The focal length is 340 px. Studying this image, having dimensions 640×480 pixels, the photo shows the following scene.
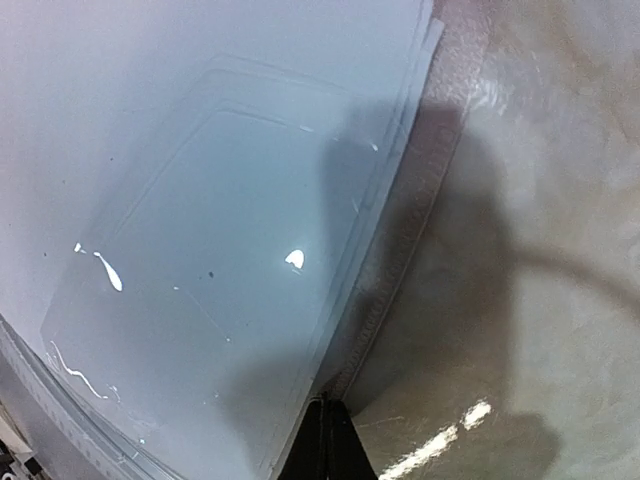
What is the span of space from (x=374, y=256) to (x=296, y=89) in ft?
0.141

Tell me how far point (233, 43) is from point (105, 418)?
20.7 cm

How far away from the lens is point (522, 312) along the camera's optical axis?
0.070 meters

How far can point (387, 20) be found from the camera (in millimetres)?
63

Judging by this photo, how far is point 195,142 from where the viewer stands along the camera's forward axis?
0.086 metres

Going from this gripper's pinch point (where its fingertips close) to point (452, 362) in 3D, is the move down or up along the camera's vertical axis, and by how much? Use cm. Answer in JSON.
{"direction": "up", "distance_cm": 2.1}

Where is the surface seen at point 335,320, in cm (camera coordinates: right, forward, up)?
(0.4, 8.6, -2.1)

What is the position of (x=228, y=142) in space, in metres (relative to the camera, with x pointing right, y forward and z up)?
(-0.024, 0.083, 0.025)

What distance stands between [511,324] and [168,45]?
0.388 feet

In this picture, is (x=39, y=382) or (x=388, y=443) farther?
(x=39, y=382)

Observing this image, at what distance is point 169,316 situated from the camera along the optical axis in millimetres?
107

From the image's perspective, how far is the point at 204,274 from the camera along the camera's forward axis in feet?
0.316

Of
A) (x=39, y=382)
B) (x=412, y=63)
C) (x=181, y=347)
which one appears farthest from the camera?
(x=39, y=382)

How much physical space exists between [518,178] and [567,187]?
0.012 m

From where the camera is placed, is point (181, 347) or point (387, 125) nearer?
point (387, 125)

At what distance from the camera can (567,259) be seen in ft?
0.209

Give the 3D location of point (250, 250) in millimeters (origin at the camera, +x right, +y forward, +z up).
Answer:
(-19, 89, -3)

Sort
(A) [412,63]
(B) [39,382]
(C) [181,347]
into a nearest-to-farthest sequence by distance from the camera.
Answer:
(A) [412,63]
(C) [181,347]
(B) [39,382]

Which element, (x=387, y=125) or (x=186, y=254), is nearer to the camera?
(x=387, y=125)

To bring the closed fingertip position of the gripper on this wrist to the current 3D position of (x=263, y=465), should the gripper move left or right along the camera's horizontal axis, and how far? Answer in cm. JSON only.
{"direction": "left", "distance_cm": 2.5}

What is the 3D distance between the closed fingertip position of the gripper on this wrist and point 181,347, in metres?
0.055

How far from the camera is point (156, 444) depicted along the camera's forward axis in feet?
0.464

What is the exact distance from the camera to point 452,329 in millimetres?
77

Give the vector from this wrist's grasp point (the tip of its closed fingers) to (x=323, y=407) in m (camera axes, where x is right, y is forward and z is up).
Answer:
(-0.001, 0.000, 0.003)

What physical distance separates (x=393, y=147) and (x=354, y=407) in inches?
2.86

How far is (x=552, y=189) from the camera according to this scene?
61 mm

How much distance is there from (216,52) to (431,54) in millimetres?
54
